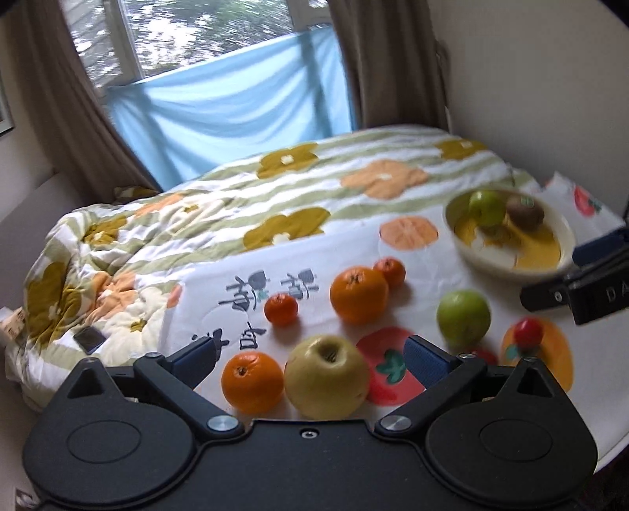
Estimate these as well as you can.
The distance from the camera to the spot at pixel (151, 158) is 57.1 inches.
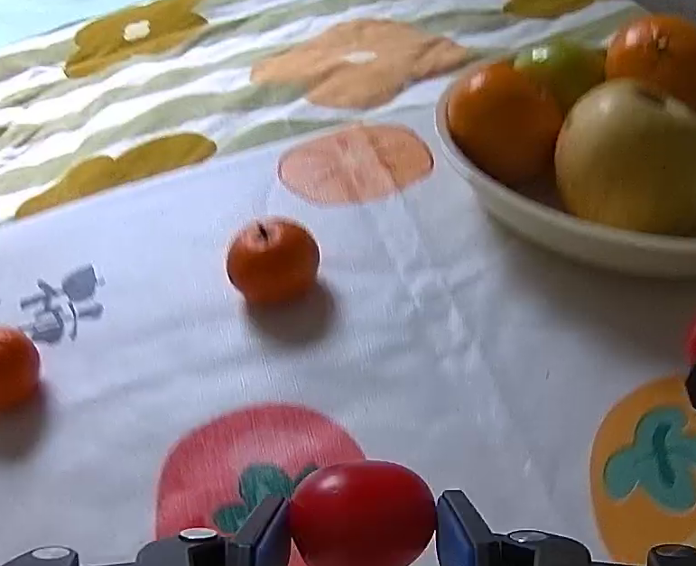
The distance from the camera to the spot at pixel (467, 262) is 11.5 inches.
